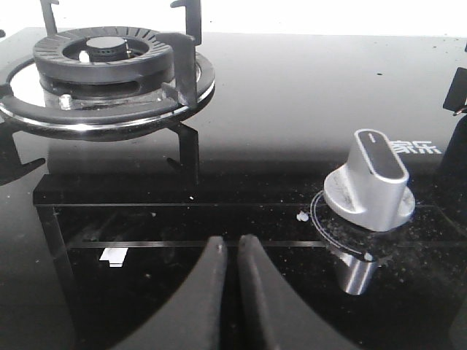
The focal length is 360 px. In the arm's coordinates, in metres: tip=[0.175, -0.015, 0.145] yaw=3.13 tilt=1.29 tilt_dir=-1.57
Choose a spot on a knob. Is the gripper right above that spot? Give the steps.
Knob: at (371, 183)
Where the gripper would land: (230, 322)
Error right in the image ~ 0.058 m
Error up in the image ~ 0.045 m
Image right, in the arm's axes = (cos(yaw), sin(yaw)) = (cos(3.13), sin(3.13)) = (-1.000, 0.012)
Image up, in the arm's axes = (-sin(yaw), cos(yaw)) = (-0.012, -1.000)
Move = error right * image right + error up * image up = 0.058 * (-1.000, 0.012) + 0.045 * (-0.012, -1.000) = (-0.059, -0.044) m
Goal = tip + move = (0.175, -0.015) + (-0.059, -0.044) = (0.116, -0.059) m
Distance to move = sqrt((-0.059)**2 + (-0.044)**2) = 0.074 m
Lined up (within 0.02 m)? 0.074 >= 0.02, so no
